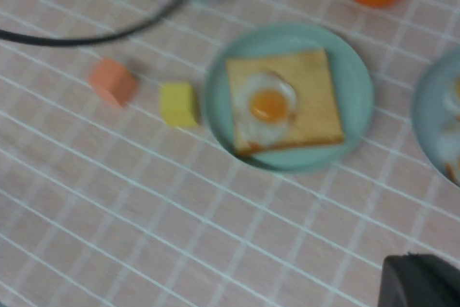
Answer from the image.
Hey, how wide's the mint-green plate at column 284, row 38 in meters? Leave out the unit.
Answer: 0.187
